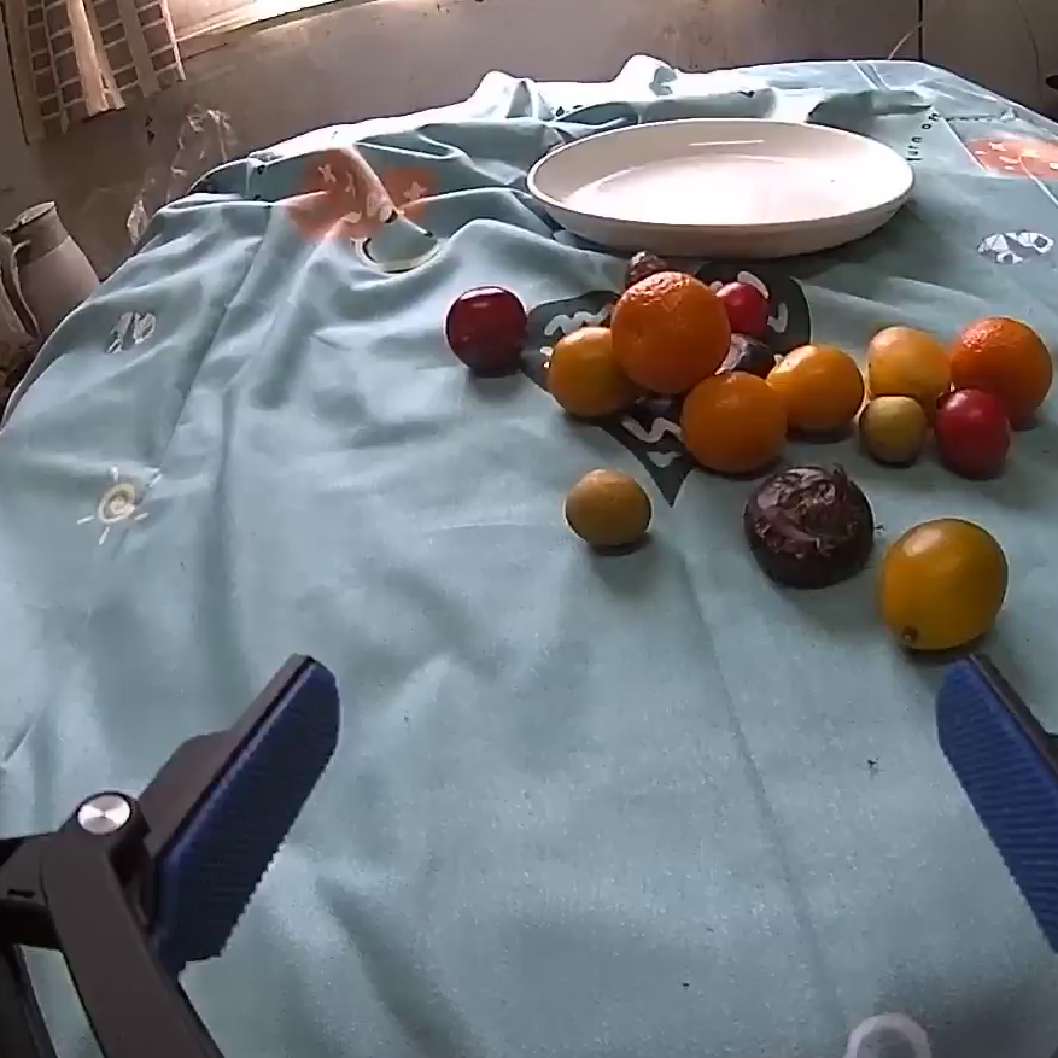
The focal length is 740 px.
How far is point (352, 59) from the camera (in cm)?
111.4
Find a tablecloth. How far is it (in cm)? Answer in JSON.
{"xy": [395, 529], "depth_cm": 26.7}
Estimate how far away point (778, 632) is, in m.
0.219
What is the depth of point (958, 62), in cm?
122.1
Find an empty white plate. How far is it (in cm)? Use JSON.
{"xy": [720, 185], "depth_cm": 50.8}
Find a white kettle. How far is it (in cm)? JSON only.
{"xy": [45, 251], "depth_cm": 78.8}
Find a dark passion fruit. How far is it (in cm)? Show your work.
Position in the image: (807, 525)
Edges: (743, 527), (874, 527)
Apparent span = 874 - 743 = 131 px
Physical span ≈ 4.3 cm
Distance from the camera = focal length * physical span / apparent span = 740 * 4.3 / 131 = 24.3 cm
